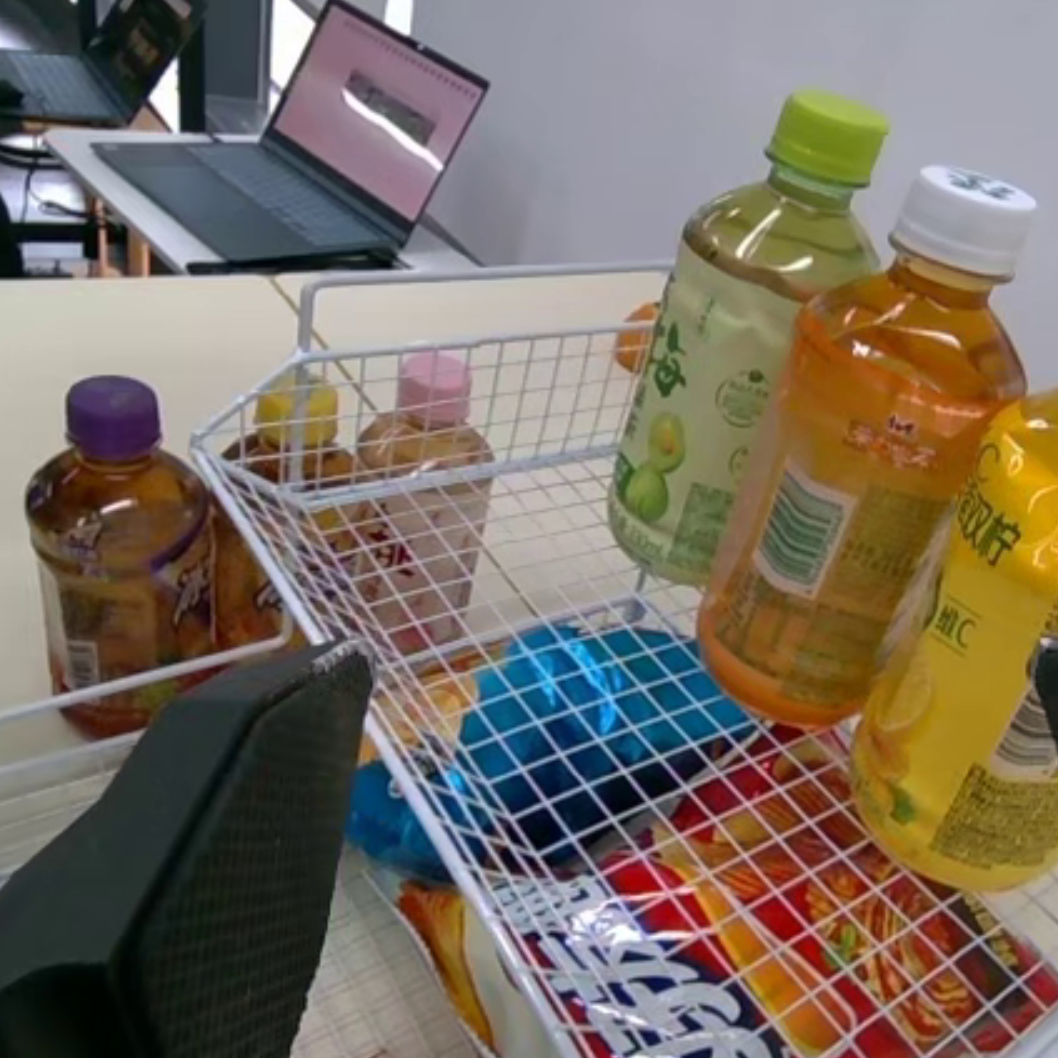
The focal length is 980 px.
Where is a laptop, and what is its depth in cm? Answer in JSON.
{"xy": [371, 118], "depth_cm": 111.6}
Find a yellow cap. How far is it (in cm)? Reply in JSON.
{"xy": [321, 423], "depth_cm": 32.0}
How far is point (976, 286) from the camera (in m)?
0.223
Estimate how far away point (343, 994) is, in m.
0.332
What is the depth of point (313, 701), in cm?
8.5
